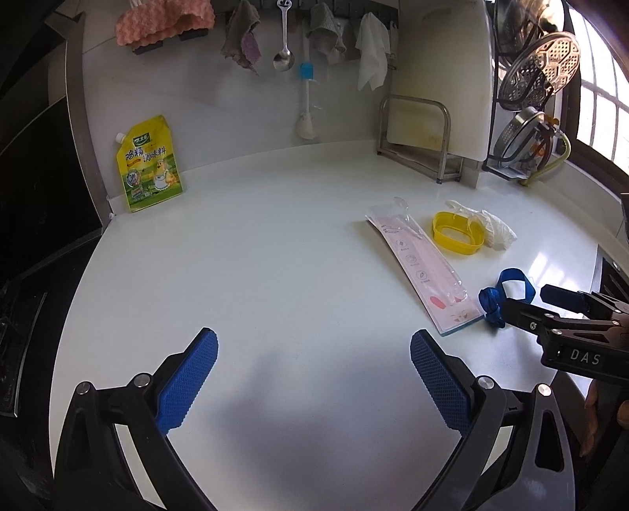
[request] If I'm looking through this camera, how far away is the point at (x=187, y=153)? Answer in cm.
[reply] Depth: 41.0 cm.
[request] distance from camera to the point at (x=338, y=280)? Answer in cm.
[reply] Somewhere near 23.0 cm.
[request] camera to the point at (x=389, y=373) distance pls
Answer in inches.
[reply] 6.1 in from the camera.
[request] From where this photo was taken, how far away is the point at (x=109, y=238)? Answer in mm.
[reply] I'd estimate 318 mm.
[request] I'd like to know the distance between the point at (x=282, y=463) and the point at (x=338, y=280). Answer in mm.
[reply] 166 mm
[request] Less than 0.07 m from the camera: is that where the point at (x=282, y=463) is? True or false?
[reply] false
